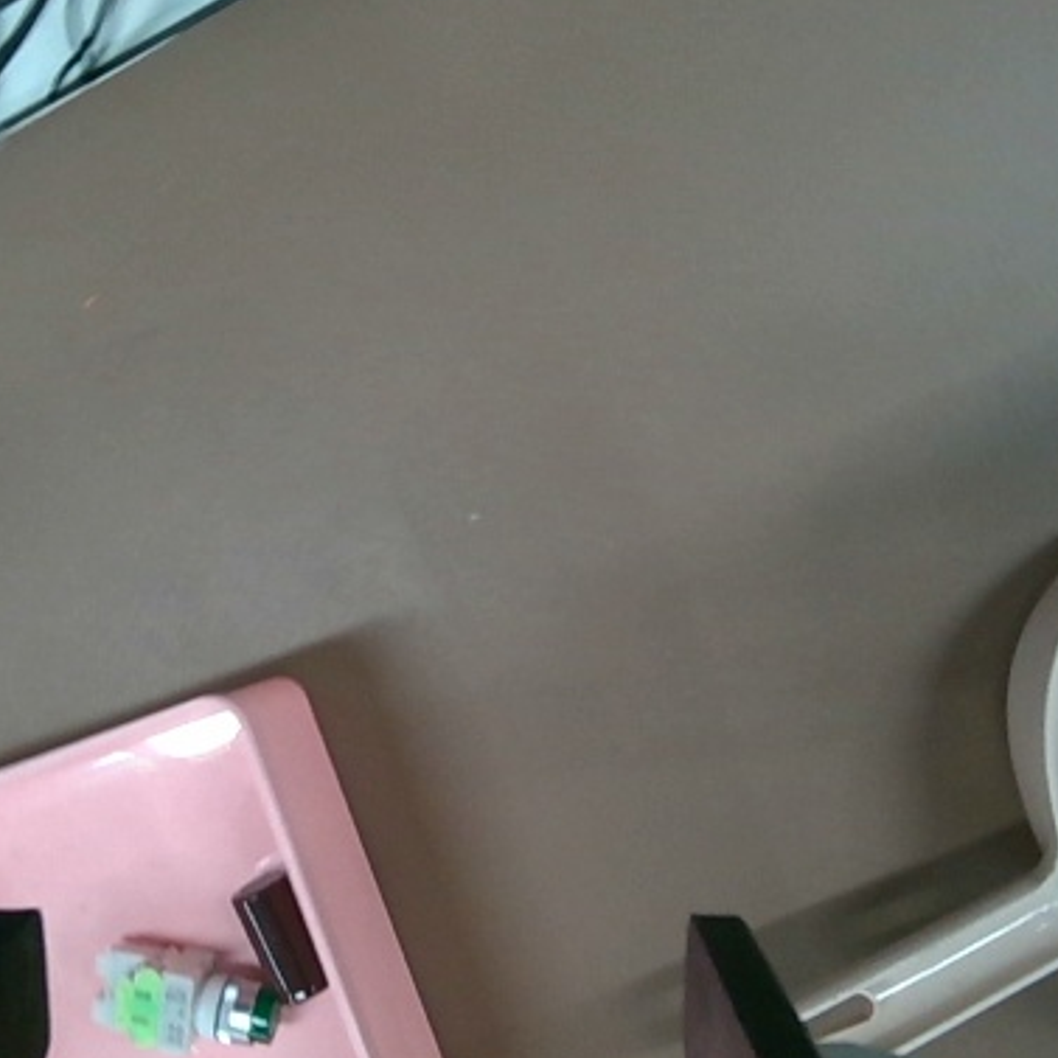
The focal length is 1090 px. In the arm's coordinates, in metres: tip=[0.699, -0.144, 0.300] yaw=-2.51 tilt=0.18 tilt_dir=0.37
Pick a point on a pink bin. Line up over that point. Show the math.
Pink bin: at (130, 829)
Going straight down, the gripper lands at: (537, 682)
Offset right in the picture ≈ -0.188 m
Offset up in the picture ≈ -0.068 m
Picture right, in the arm's axes = (cos(yaw), sin(yaw)) = (cos(-2.51), sin(-2.51)) = (-0.807, -0.590)
Picture up, in the arm's axes = (-sin(yaw), cos(yaw)) = (0.590, -0.807)
Move = offset right · picture right + offset up · picture up = -0.188 · (-0.807, -0.590) + (-0.068) · (0.590, -0.807) = (0.112, 0.166) m
Goal = tip + move = (0.699, -0.144) + (0.112, 0.166) = (0.811, 0.022) m
Distance to move = √(0.112² + 0.166²) = 0.200 m
Already lined up (within 0.02 m)? 0.200 ≥ 0.02, so no
